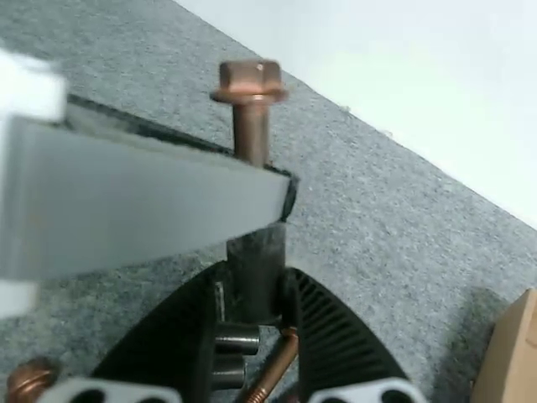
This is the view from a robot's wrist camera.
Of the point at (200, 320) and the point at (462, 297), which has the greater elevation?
It's the point at (200, 320).

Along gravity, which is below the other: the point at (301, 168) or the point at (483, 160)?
It's the point at (301, 168).

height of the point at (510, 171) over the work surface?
Its height is 3.9 cm.

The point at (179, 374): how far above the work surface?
Its height is 12.3 cm.

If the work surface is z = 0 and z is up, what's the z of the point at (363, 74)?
It's 5.1 cm up.

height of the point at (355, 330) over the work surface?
It's 12.6 cm up.

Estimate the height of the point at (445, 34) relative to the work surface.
It's 12.8 cm up.

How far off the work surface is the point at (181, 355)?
Its height is 12.0 cm.

